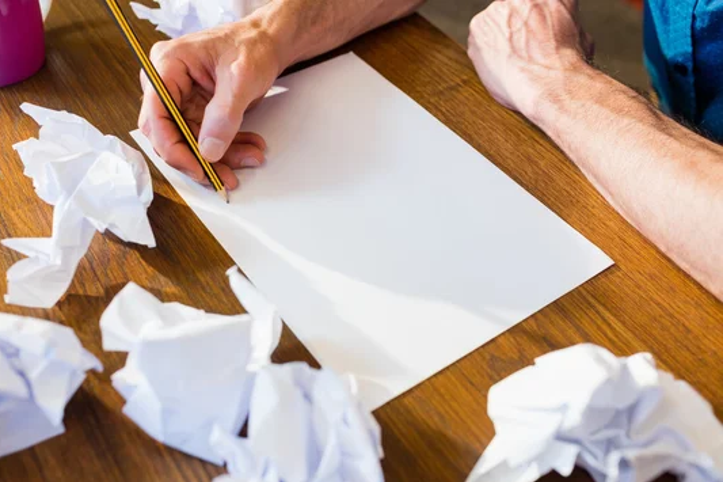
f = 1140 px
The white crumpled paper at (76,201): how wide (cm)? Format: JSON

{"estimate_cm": 8.1}

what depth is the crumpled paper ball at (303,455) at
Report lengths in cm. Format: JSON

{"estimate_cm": 57.4}

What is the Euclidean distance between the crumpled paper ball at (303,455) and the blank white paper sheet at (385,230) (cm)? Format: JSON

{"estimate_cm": 17.7}

